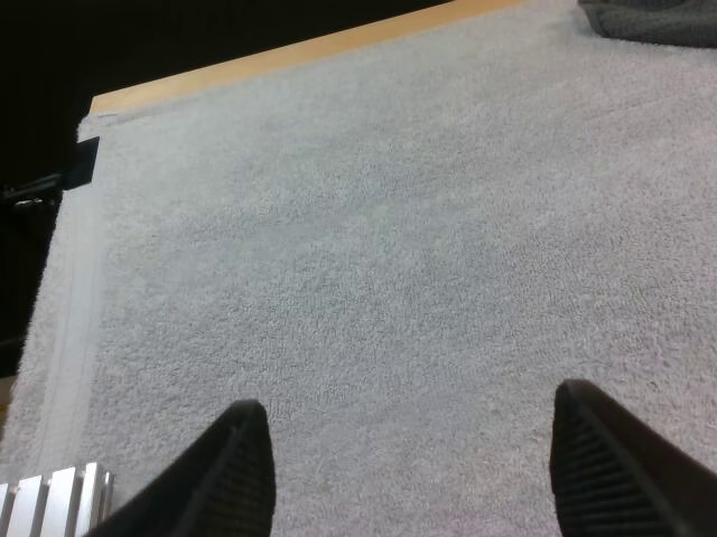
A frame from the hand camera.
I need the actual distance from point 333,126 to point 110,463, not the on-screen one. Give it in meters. 0.303 meters
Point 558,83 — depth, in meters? 0.532 meters
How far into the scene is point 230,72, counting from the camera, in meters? 0.641 meters
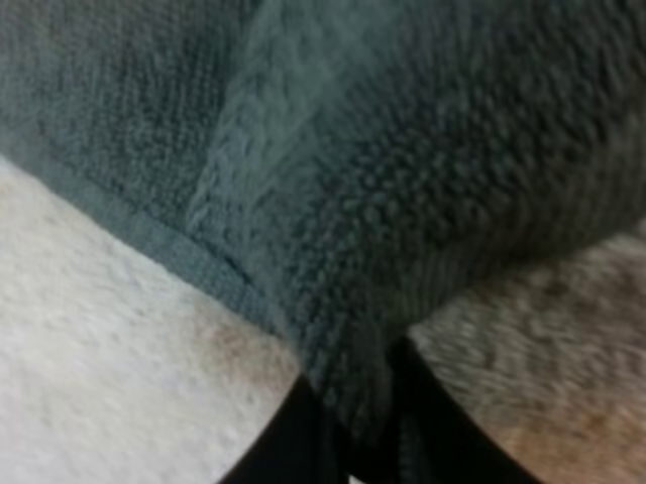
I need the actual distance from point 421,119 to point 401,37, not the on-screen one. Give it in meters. 0.014 meters
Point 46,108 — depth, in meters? 0.136 meters
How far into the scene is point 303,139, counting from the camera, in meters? 0.110 meters
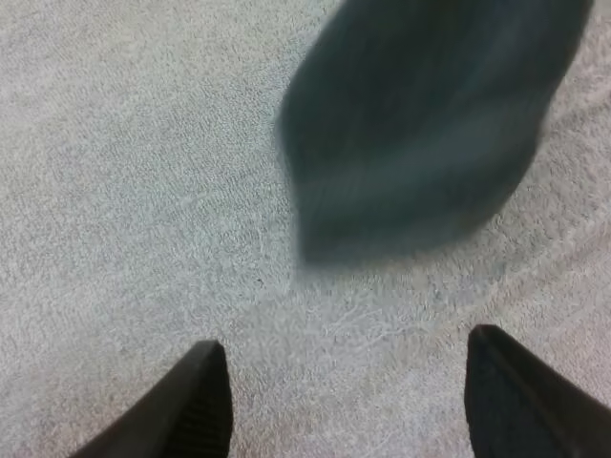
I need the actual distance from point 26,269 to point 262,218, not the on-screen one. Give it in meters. 0.129 meters
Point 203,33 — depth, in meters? 0.368 meters
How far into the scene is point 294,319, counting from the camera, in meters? 0.313 meters
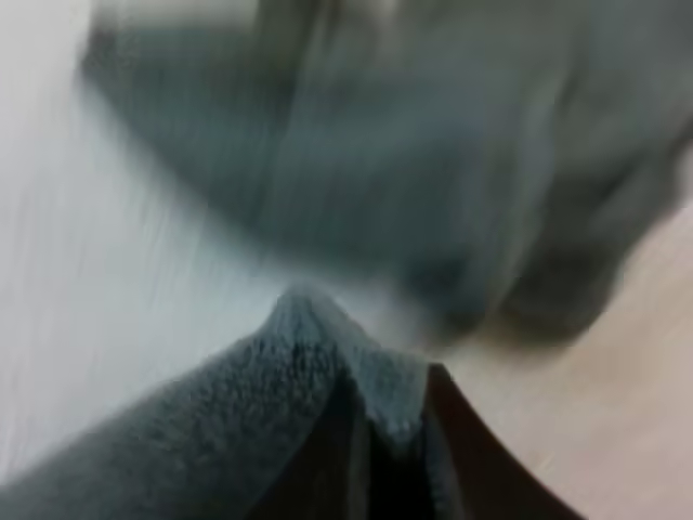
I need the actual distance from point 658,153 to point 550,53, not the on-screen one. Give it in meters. 0.072 meters
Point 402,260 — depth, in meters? 0.310 meters
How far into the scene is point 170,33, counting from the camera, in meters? 0.361 meters
